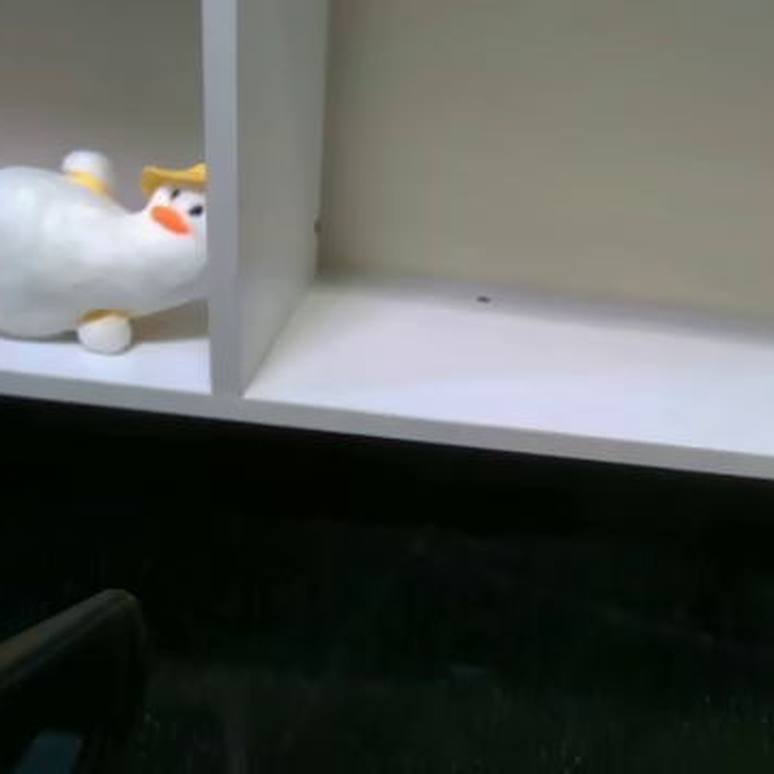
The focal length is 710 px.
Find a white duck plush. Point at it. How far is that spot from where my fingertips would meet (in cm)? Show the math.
Where the fingertips would meet: pixel (484, 610), depth ≈ 9.9 cm
White duck plush: pixel (67, 265), depth ≈ 29.5 cm
Forward = object depth - fingertip depth = 29.5 - 9.9 = 19.6 cm
Right of the fingertips ≈ -17.5 cm
Down from the fingertips ≈ -8.5 cm
Distance = √(forward² + right² + down²) = √(19.6² + (-17.5)² + (-8.5)²) = 27.6 cm
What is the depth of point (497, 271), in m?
0.472
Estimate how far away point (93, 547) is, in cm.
33.4
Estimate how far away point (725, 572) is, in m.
0.374
